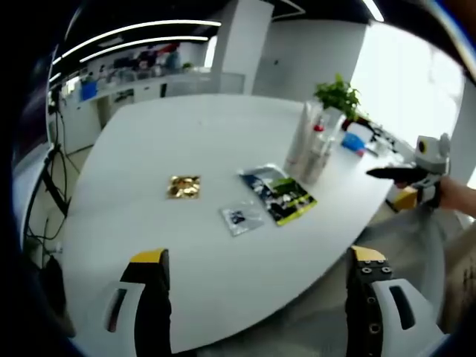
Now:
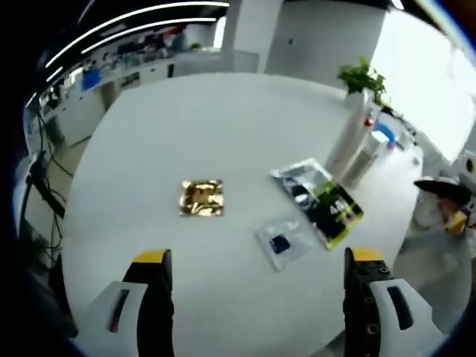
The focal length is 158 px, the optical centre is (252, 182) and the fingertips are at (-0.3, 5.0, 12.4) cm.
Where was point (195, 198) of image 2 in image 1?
[179, 186]
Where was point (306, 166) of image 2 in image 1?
[267, 168]
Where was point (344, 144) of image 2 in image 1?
[297, 148]
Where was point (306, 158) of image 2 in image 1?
[268, 162]
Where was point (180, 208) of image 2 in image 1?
[167, 192]
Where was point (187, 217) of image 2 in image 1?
[172, 200]
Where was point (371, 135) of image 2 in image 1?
[317, 137]
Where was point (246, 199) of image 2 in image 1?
[216, 188]
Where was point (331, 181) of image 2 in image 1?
[287, 178]
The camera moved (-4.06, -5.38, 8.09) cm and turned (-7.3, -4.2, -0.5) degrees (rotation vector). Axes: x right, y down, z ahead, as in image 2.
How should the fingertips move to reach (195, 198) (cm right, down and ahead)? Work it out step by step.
Same point in image 1: (179, 186)
Lens distortion: small
Corrected for the turn = (179, 186) rotated by (7.3, 4.2, 0.5) degrees = (192, 165)
Disparity in y = 165 - 198 = -33 px
Pixels from centre = 165 - 182 = -17 px
Depth = (focal length × move down - pixels from centre × move ahead) / disparity = (158 × (-5.38) - (-17) × 8.09) / (-33) = (-850.04 - (-137.53)) / (-33) = -712.51 / (-33) = 21.6 cm
Right of the camera ≈ -8.3 cm
Down from the camera ≈ 2.2 cm
From the fingertips = (right, down, depth) - fingertips = (-8.3, 2.2, 21.6) - (-0.3, 5.0, 12.4) = (-8.0, -2.8, 9.2) cm
If I closed now, would that point be between the fingertips? no
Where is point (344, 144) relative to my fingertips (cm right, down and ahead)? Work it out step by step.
Same point in image 1: (297, 148)
Lens distortion: too large to triangulate
Depth ≈ 24.7 cm
Right of the camera ≈ 16.7 cm
Down from the camera ≈ -7.0 cm
From the fingertips = (right, down, depth) - fingertips = (16.7, -7.0, 24.7) - (-0.3, 5.0, 12.4) = (17.0, -12.0, 12.3) cm
If I closed now, would that point be between the fingertips? no
